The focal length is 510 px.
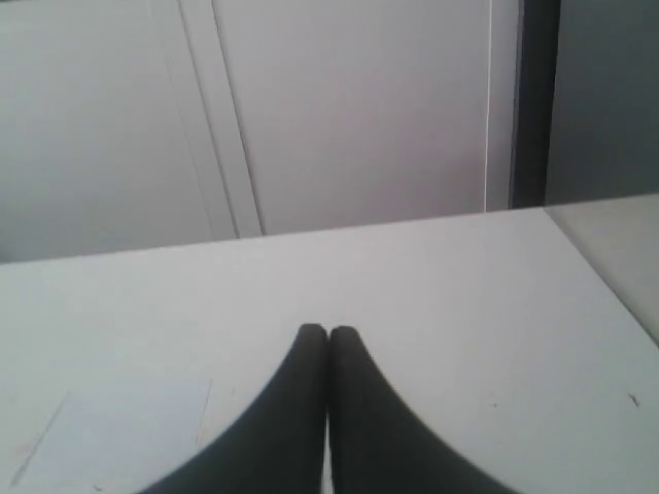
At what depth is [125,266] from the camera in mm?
727

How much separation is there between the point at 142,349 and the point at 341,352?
52.2 cm

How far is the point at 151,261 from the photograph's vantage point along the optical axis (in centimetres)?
72.7

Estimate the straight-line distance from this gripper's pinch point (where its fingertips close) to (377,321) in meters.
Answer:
0.448

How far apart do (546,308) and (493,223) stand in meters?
0.188

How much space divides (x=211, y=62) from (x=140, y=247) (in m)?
0.405

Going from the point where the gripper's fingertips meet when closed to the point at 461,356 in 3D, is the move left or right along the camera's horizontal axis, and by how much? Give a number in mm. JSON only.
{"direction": "right", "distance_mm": 132}

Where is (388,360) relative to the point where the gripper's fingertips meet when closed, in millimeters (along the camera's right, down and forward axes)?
(61, 103, 387)

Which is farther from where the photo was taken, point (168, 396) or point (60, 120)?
point (60, 120)

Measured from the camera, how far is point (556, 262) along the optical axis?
24.33 inches

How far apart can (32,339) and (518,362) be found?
542 millimetres

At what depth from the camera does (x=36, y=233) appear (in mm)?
978

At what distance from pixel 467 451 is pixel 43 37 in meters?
0.822

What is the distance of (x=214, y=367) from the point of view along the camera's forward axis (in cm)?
52.6

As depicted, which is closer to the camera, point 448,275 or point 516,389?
point 516,389

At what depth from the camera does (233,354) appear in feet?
1.769

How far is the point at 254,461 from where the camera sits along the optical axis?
2.60 inches

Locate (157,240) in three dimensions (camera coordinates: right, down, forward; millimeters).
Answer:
(-336, 29, 1000)

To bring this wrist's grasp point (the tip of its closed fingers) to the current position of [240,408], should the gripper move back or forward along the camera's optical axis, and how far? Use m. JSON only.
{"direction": "forward", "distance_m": 0.356}

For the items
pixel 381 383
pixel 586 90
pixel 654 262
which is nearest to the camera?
pixel 381 383

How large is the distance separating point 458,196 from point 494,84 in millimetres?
213

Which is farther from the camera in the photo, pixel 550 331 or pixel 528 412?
pixel 550 331

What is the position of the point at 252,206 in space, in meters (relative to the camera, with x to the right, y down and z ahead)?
(-0.142, -0.036, 0.959)

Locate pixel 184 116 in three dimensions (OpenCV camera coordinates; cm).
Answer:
(-24.2, -18.4, 86.1)

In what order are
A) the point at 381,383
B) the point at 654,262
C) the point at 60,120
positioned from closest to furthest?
1. the point at 381,383
2. the point at 654,262
3. the point at 60,120

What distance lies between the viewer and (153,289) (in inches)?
26.20

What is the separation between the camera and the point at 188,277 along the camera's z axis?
68.0 centimetres
